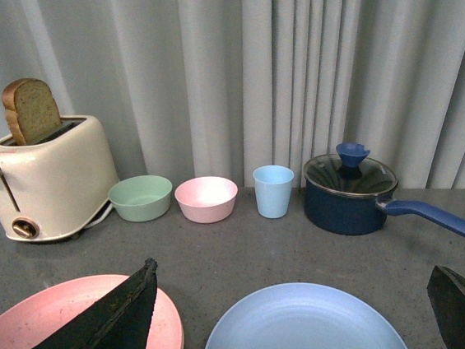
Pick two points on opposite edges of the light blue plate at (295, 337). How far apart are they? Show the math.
Real size ≈ 21.6 cm
Edges: (208, 339), (401, 339)
Size in the image = 401 - 208 = 193 px
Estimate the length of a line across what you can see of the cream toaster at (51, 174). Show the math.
Real size ≈ 15.5 cm
Edges: (41, 141), (70, 235)
Size in the image = sqrt((70 - 41)^2 + (235 - 141)^2) = 98 px
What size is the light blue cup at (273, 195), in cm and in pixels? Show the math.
Real size ≈ 10.3 cm
Edges: (273, 165), (273, 218)
Size in the image = 218 - 165 = 53 px
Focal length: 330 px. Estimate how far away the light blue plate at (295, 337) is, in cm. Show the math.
Depth = focal length * real size / size in the image = 330 * 21.6 / 193 = 36.9 cm
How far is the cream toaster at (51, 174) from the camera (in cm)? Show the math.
Depth = focal length * real size / size in the image = 330 * 15.5 / 98 = 52.2 cm
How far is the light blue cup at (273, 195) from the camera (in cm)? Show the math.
Depth = focal length * real size / size in the image = 330 * 10.3 / 53 = 64.1 cm
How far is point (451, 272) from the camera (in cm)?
9.4
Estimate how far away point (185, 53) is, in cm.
58.6
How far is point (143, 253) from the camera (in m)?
0.53
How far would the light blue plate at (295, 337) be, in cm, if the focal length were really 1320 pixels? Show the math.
Depth = focal length * real size / size in the image = 1320 * 21.6 / 193 = 147.7 cm
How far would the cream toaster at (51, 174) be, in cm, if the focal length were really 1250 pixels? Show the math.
Depth = focal length * real size / size in the image = 1250 * 15.5 / 98 = 197.7 cm
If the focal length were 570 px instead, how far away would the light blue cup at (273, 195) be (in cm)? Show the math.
Depth = focal length * real size / size in the image = 570 * 10.3 / 53 = 110.8 cm
